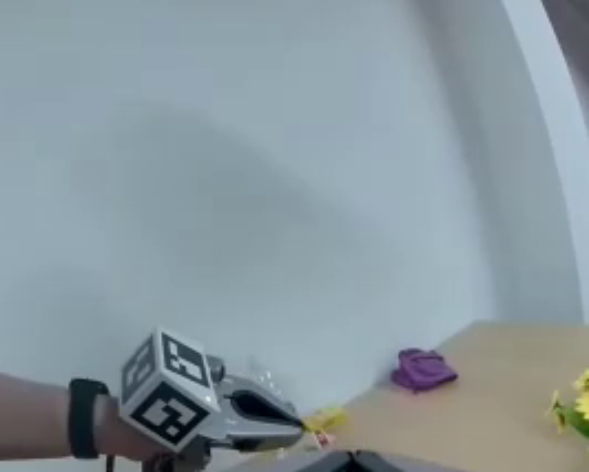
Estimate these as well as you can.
* **depth order pixel (129, 269) vs pixel (288, 100) - farther:** pixel (288, 100)
* **pixel (466, 244) depth (from camera):** 96.7 cm
* **farther object (pixel (182, 142) | pixel (587, 264)):** pixel (587, 264)
* **pixel (559, 408) camera range:** 27.5 cm
* **range to pixel (457, 311):** 90.6 cm
